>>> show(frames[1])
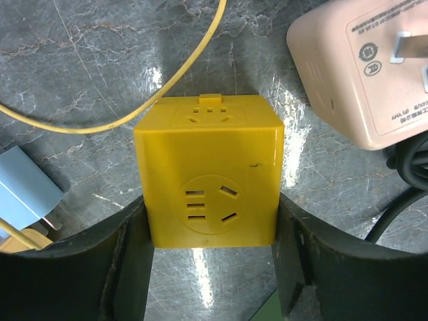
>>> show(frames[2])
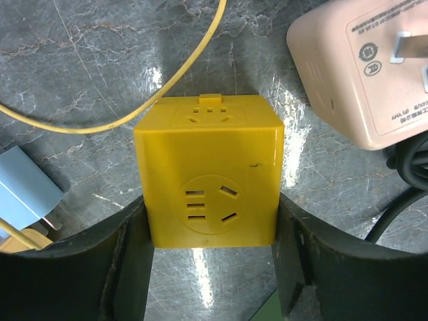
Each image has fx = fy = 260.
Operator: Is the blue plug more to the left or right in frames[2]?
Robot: Left.
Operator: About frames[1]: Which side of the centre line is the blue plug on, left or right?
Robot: Left.
